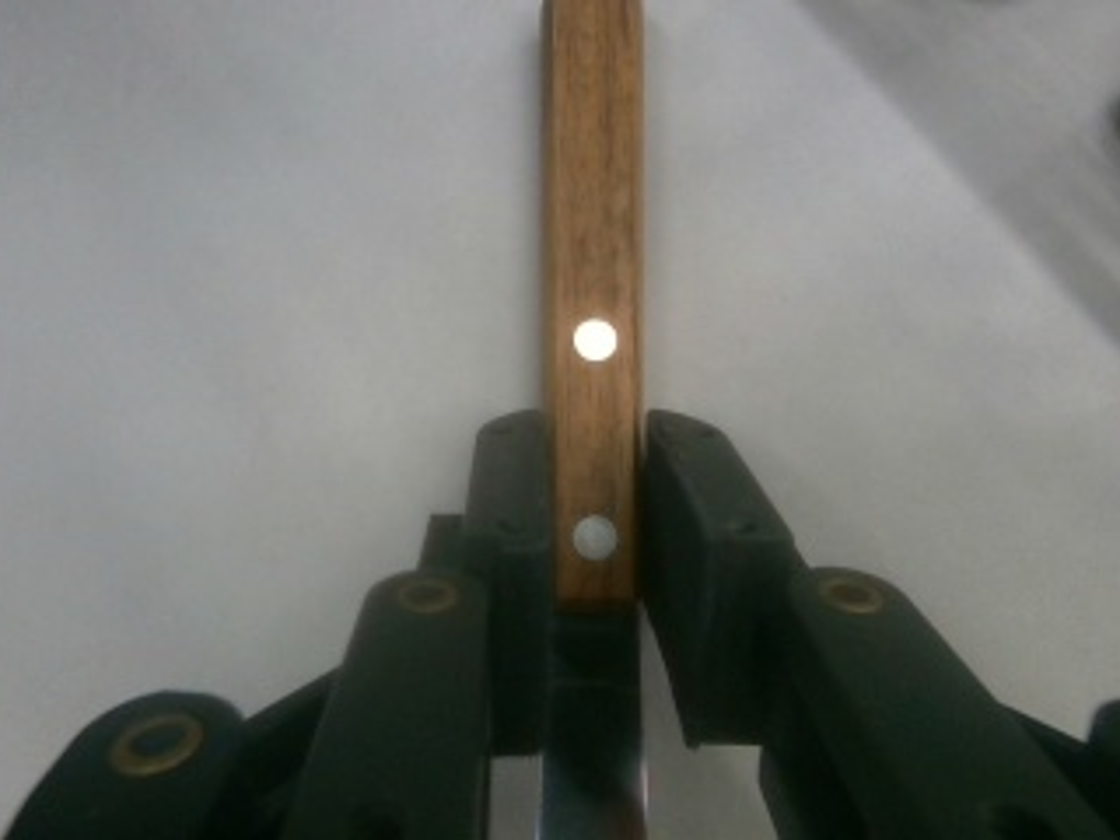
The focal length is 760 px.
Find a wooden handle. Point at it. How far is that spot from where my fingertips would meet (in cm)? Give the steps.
Where the fingertips would meet: pixel (584, 464), depth: about 11.2 cm
Wooden handle: pixel (603, 449), depth: about 8.7 cm
Forward = object depth - fingertip depth = 8.7 - 11.2 = -2.5 cm
Right of the fingertips: about 0.0 cm
Down from the fingertips: about -0.3 cm
Distance = sqrt(forward^2 + right^2 + down^2) = sqrt((-2.5)^2 + 0.0^2 + (-0.3)^2) = 2.5 cm
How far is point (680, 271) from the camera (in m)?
0.12
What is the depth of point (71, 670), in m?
0.11
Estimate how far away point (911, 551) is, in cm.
11.0
